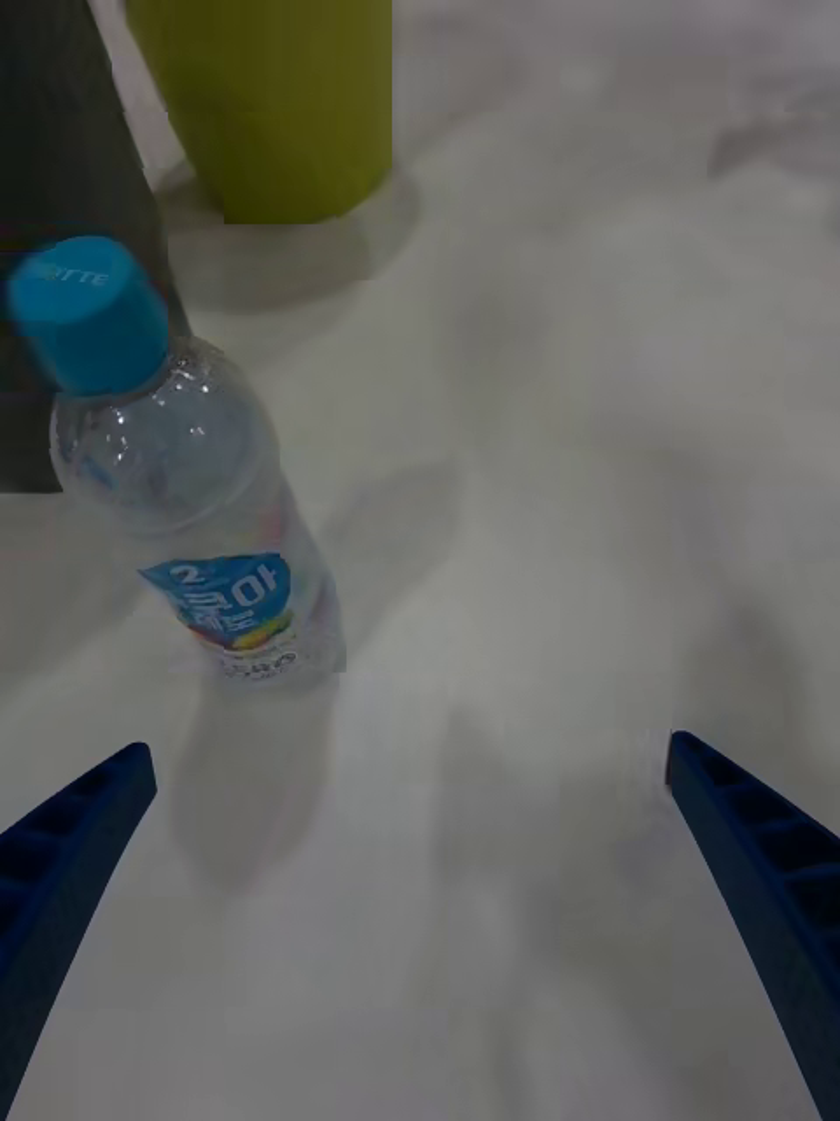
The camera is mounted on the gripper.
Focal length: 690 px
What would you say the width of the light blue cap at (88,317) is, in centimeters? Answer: 3.1 centimeters.
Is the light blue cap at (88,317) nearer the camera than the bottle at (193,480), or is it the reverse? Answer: The light blue cap.
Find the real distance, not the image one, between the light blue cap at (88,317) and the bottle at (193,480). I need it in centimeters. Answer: 5.2 centimeters.
